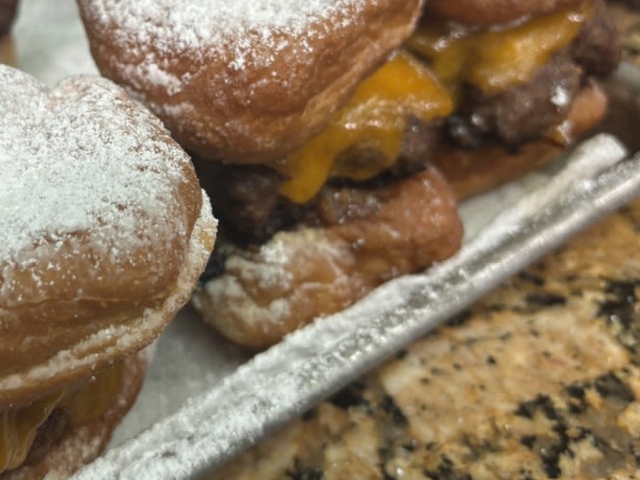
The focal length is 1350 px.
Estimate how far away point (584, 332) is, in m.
0.32
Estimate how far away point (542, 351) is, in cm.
31.9
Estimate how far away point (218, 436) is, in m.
0.27
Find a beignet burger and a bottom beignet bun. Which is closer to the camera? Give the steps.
Beignet burger: at (282, 102), depth ≈ 29.0 cm
Bottom beignet bun: at (522, 157), depth ≈ 35.8 cm
Comparison: 29.0 < 35.8
Closer: beignet burger
